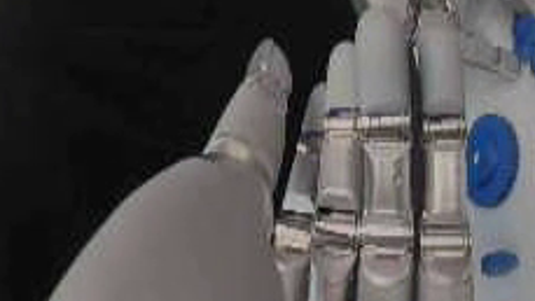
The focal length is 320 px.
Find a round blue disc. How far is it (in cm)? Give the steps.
Location: (491, 162)
Edge pixels: (494, 115), (494, 206)
Span in the image = 206 - 115 = 91 px
Real span ≈ 6.0 cm
Distance from the camera = focal length · real span / span in the image = 320 · 6.0 / 91 = 21.1 cm
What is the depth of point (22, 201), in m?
0.740
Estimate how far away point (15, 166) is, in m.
0.786
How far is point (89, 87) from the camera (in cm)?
90.7
